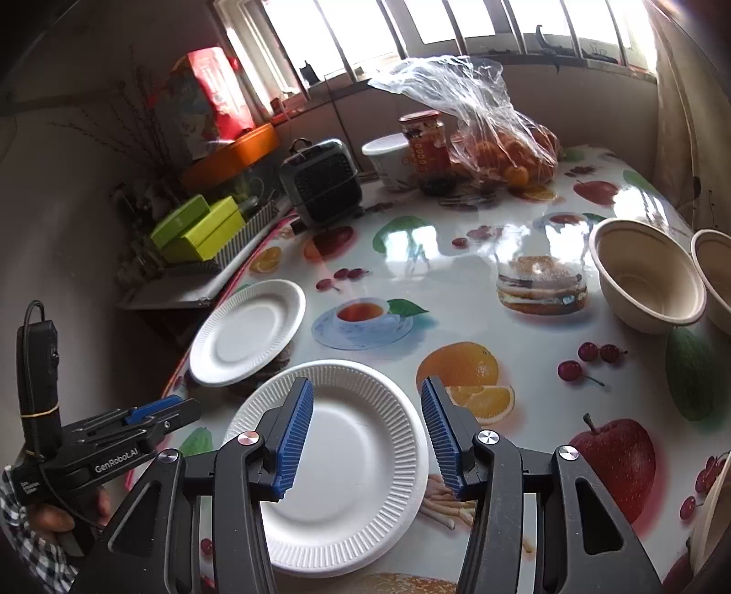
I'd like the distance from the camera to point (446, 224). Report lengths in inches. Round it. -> Roughly 14 in
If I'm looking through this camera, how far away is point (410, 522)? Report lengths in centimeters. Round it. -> Roughly 13 cm
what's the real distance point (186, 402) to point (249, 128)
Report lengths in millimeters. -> Roughly 733 mm
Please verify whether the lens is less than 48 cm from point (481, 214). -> Yes
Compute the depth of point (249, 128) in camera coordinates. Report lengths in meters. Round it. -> Roughly 0.61 m
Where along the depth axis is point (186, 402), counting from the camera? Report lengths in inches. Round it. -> Roughly 7 in
